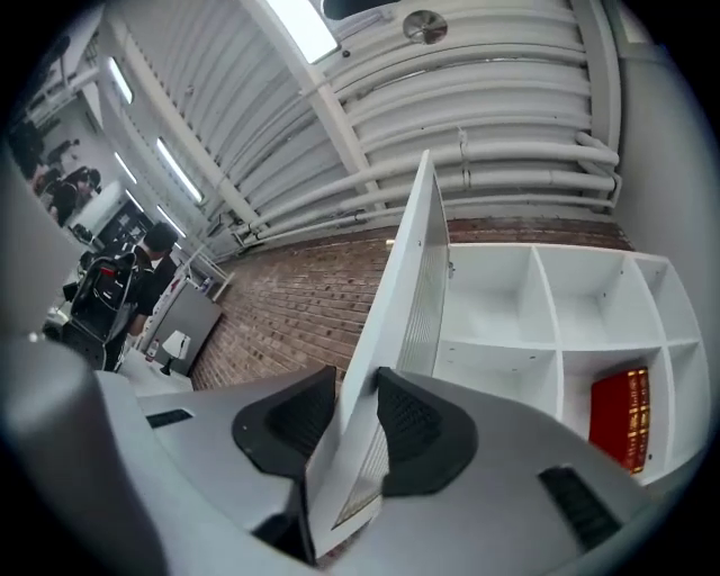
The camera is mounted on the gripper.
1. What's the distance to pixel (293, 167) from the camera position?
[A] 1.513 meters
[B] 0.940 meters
A
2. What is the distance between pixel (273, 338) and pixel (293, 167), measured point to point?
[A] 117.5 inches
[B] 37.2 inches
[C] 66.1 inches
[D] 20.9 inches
C
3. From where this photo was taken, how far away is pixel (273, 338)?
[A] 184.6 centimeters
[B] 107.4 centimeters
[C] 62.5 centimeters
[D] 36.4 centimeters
B
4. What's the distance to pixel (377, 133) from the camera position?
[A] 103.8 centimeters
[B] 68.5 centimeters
A
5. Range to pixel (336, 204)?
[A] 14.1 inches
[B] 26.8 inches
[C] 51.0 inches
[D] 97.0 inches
C
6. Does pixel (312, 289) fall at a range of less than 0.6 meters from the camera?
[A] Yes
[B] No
B
